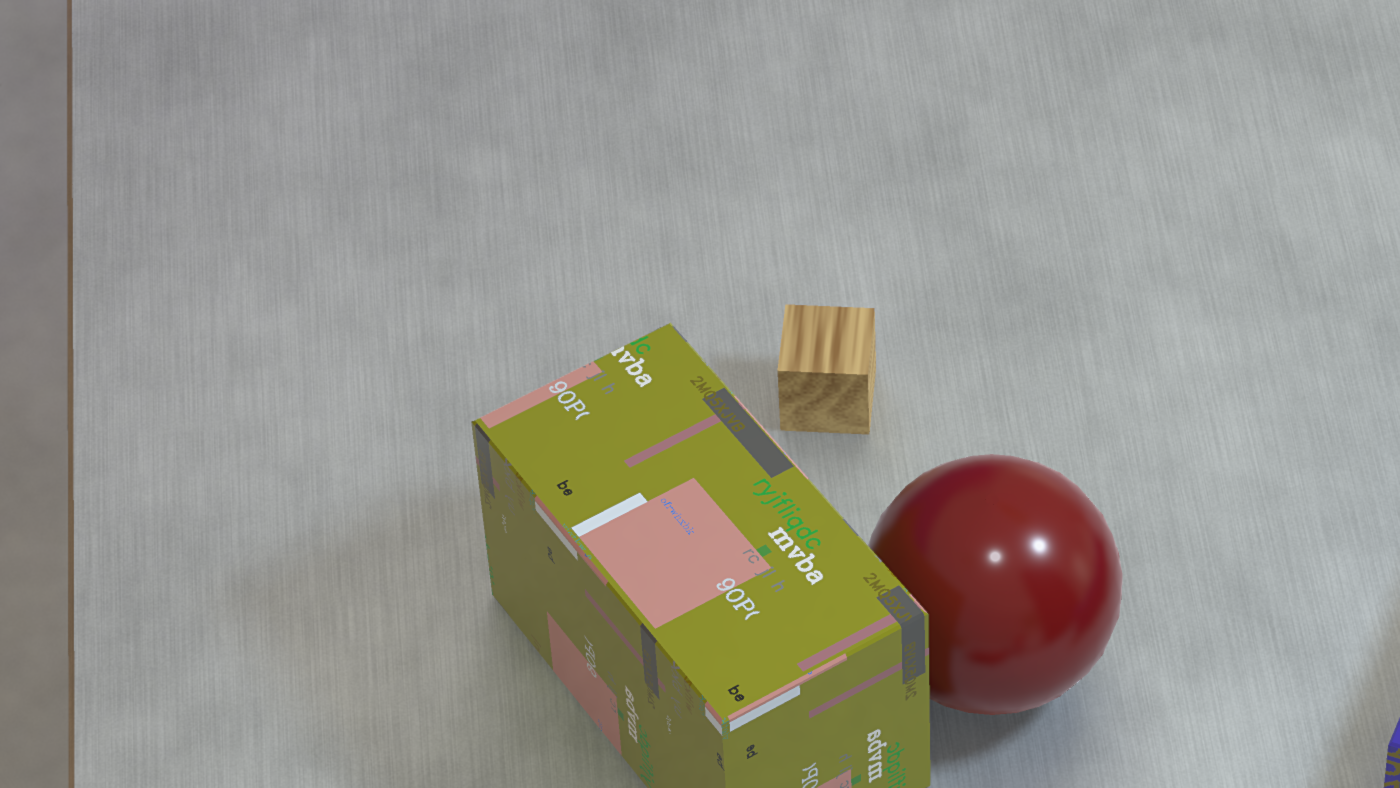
- For this image, determine the depth of the ball at column 1003, row 579.
- 1.26 meters
- Let me know the depth of the box at column 699, row 583.
- 1.25 meters
- I need to know: is the block at column 827, row 369 over 0.7 meters from the camera? Reply YES or NO.
- YES
- Please compute the straight-line distance between the block at column 827, row 369 and the box at column 699, row 583.
- 0.13 meters
- Tell me how far it is between the ball at column 1003, row 579 and the spot at column 539, row 610.
- 0.14 meters
- Estimate the camera's range to the spot at column 723, row 554.
- 1.26 meters
- how far the spot at column 723, row 554 from the spot at column 574, row 438
- 0.06 meters
